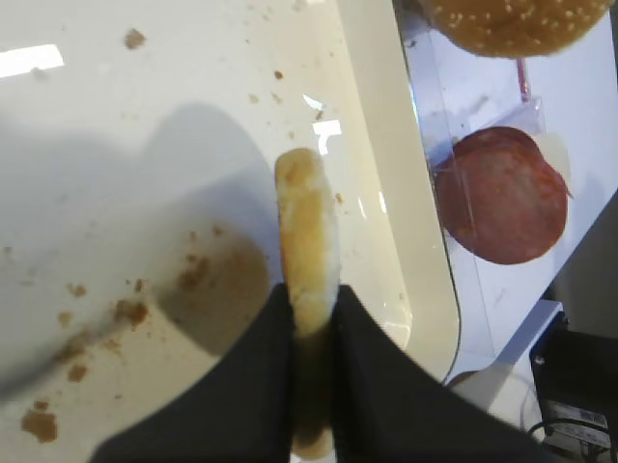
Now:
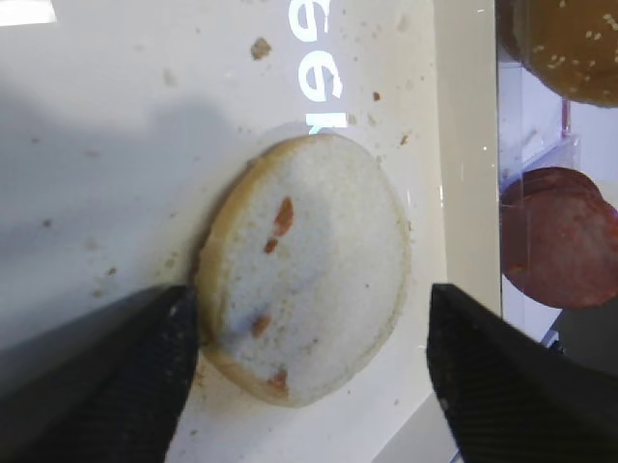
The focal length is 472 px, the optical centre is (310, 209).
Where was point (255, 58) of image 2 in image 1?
[129, 48]
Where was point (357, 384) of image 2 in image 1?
hidden
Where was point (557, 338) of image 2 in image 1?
[561, 308]
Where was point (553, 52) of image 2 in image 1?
[451, 11]
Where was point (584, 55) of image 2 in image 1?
[479, 9]
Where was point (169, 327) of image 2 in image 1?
on the gripper
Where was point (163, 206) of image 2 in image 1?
[44, 191]
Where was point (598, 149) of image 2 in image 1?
[571, 111]
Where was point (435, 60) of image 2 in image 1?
[344, 36]
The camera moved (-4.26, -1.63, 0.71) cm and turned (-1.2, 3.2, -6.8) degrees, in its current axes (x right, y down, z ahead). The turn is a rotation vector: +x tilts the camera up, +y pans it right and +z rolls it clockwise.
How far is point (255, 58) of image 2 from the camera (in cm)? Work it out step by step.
In image 1: (129, 48)
Lens distortion: small
Corrected for the turn = (129, 48) rotated by (1.2, -3.2, 6.8) degrees = (118, 11)
Disparity in x = 118 - 255 = -137 px
Pixels from centre = 118 - 310 = -192 px
Depth = (focal length · move right - pixels from centre · move ahead) / disparity = (472 · (-4.26) - (-192) · 0.71) / (-137) = (-2010.72 - (-136.32)) / (-137) = -1874.4 / (-137) = 13.7 cm
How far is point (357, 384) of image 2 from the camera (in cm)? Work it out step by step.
In image 1: hidden, so can't triangulate
Depth ≈ 19.6 cm
